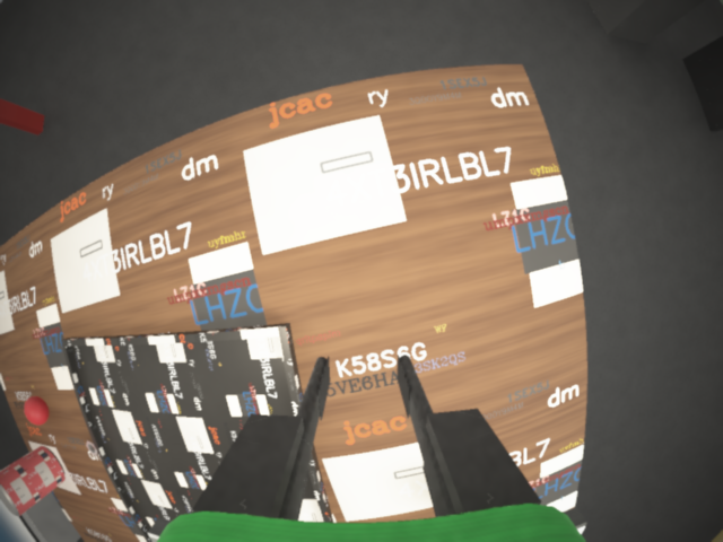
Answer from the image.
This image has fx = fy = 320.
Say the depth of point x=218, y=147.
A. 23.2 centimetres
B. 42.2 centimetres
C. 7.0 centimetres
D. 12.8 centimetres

A

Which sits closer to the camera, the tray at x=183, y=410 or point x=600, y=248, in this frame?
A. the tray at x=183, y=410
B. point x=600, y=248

A

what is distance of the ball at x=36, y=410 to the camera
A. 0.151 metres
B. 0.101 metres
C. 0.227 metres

C

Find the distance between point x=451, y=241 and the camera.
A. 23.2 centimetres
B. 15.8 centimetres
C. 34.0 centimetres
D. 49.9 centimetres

A

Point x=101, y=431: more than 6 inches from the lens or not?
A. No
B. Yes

B

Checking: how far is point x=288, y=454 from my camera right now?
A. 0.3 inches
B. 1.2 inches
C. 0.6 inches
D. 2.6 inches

D

